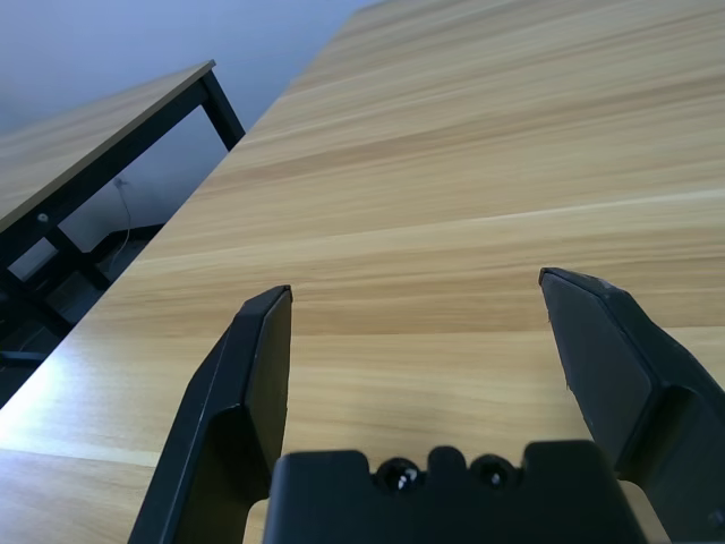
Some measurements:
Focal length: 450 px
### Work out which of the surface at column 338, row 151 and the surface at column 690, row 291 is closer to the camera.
The surface at column 690, row 291.

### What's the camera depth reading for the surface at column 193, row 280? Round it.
29 cm.

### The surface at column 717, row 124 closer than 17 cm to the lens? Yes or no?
No.

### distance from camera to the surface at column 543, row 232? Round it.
21 cm.

